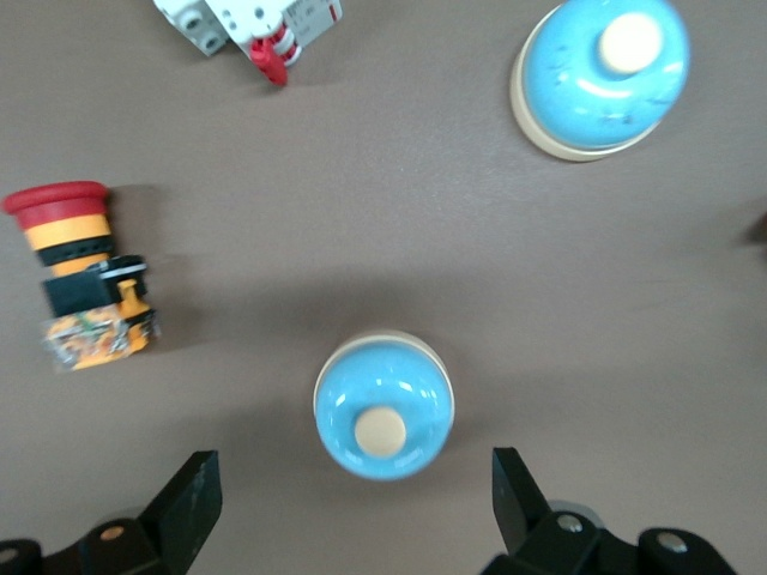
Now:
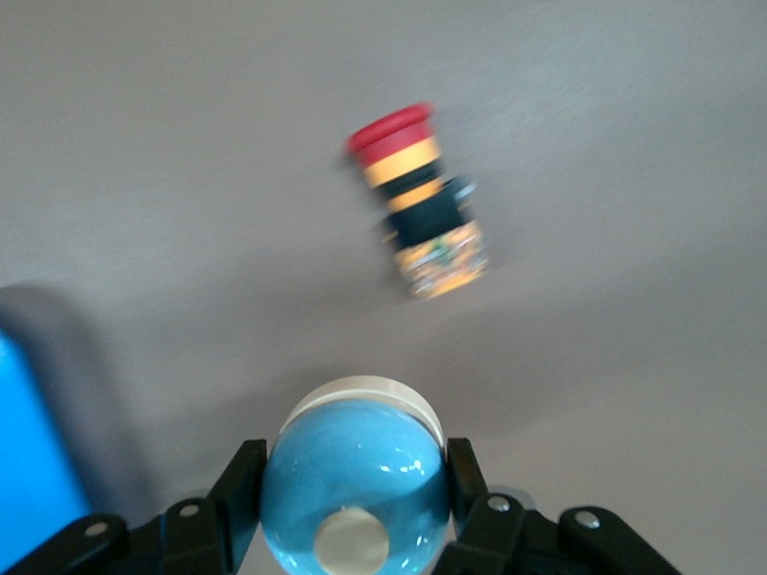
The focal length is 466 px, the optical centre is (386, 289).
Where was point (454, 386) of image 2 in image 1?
[125, 458]
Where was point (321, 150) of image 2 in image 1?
hidden
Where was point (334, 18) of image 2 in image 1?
[46, 78]
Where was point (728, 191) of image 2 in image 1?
[410, 315]
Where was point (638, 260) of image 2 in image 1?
[316, 367]
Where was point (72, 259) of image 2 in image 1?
out of view
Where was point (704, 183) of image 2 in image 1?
[387, 303]
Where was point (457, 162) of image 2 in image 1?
[143, 239]
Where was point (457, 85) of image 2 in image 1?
[156, 164]
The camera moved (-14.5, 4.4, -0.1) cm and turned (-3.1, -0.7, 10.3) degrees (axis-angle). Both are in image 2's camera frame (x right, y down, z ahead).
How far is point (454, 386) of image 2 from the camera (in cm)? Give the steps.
In image 1: (125, 458)
Lens distortion: small
With the camera's turn undone = (125, 458) rotated by (3.1, 0.7, -10.3) degrees = (169, 471)
Shift in x = 169 - 454 = -285 px
Pixels from centre = 169 - 386 = -217 px
Depth = (focal length × move right - pixels from centre × move ahead) / shift = (466 × (-14.5) - (-217) × (-0.1)) / (-285) = (-6757 - 21.7) / (-285) = -6778.7 / (-285) = 23.8 cm
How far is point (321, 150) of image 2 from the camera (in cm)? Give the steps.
In image 1: hidden, so can't triangulate
Depth ≈ 21.8 cm
